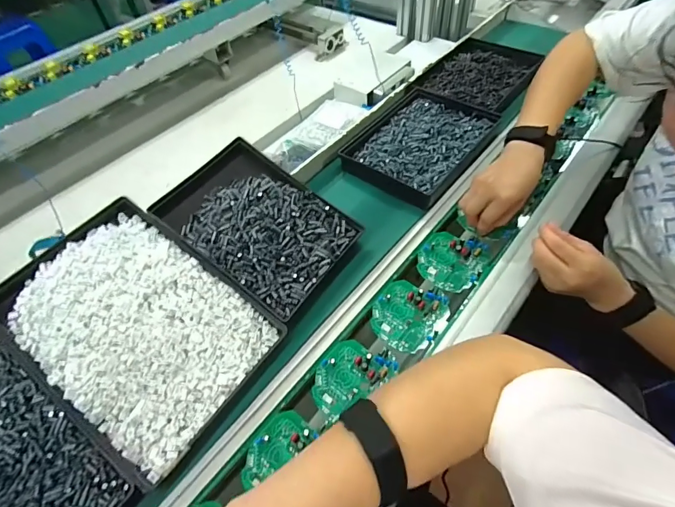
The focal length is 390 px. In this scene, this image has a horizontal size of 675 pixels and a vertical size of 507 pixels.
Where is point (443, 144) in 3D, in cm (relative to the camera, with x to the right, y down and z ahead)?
(17.1, -17.7, 62.1)

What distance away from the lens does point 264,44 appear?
113.2cm

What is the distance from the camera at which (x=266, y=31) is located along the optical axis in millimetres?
1175

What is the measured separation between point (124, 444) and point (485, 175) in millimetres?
501

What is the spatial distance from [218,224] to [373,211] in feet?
0.742

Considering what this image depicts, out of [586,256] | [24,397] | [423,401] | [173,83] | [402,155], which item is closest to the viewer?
[423,401]

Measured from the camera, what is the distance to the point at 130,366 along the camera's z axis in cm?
40.4

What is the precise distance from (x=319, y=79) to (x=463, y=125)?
1.669 ft

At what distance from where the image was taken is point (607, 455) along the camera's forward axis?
219mm

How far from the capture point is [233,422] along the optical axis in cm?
41.6

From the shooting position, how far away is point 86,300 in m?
0.418

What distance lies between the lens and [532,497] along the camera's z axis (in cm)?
23.8

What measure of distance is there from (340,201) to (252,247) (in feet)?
0.587

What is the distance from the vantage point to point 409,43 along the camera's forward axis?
110.8 centimetres

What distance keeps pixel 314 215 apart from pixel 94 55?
86.0cm

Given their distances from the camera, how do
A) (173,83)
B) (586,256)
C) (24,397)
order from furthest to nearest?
(173,83) > (586,256) > (24,397)

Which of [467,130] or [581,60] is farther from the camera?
[467,130]

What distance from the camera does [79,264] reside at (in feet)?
1.440

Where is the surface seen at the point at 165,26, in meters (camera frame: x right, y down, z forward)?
(-0.481, -0.636, 1.036)

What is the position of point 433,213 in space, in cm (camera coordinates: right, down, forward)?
(13.7, -5.9, 55.9)

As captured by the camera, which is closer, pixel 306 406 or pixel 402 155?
pixel 306 406

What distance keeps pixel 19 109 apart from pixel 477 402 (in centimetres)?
114.1

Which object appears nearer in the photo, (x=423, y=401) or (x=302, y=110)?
(x=423, y=401)
